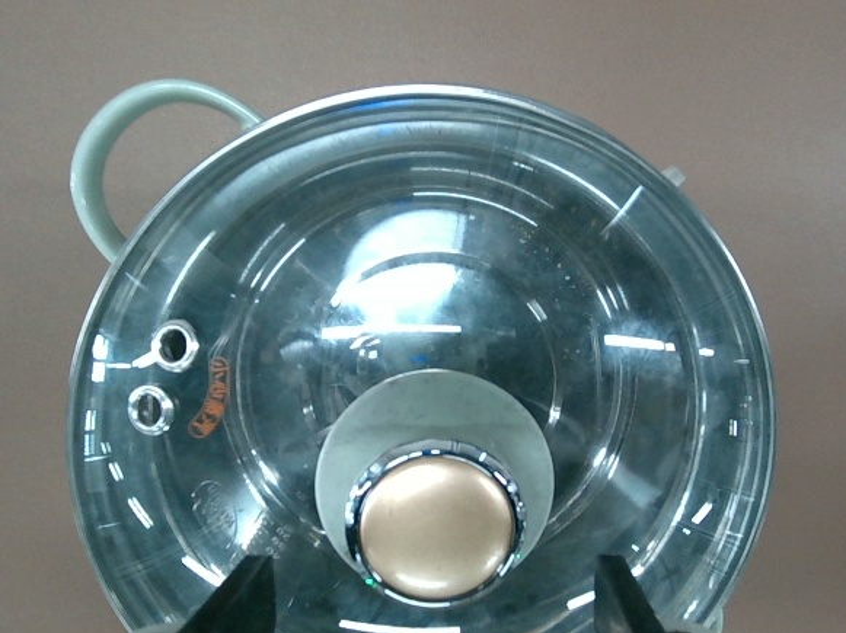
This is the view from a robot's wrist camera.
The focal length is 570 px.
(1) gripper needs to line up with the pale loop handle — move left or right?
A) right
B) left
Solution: B)
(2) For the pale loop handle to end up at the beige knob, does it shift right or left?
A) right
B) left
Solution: A)
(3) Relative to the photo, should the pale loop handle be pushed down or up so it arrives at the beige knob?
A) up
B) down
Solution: B)
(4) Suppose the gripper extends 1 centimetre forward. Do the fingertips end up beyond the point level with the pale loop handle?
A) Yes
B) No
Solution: B)
